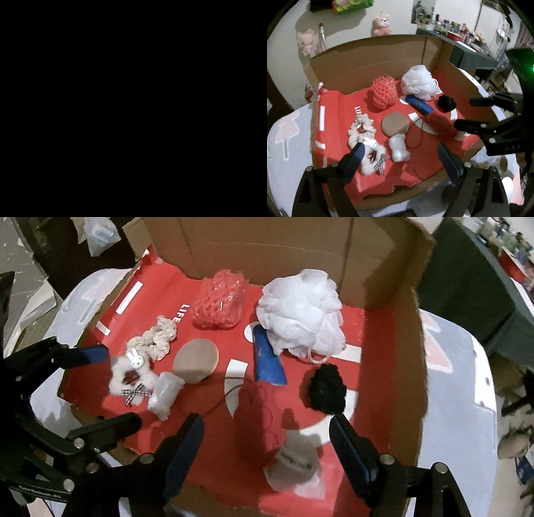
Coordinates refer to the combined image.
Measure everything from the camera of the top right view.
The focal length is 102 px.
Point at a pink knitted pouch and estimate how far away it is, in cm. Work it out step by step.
Pixel: (384, 91)
Endpoints: (373, 95), (396, 90)
Apparent size = sqrt((396 - 373)^2 + (95 - 90)^2) = 24 px
Real size: about 4.9 cm
Distance = focal length * real size / apparent size = 102 * 4.9 / 24 = 20.8 cm
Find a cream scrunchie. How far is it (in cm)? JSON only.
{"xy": [361, 129], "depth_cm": 19.5}
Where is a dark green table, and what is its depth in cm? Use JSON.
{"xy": [475, 56], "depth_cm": 61.4}
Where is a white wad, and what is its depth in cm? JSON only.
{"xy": [399, 148], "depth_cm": 16.2}
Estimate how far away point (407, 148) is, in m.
0.183
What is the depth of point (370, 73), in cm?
23.2
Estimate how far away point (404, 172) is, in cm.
15.7
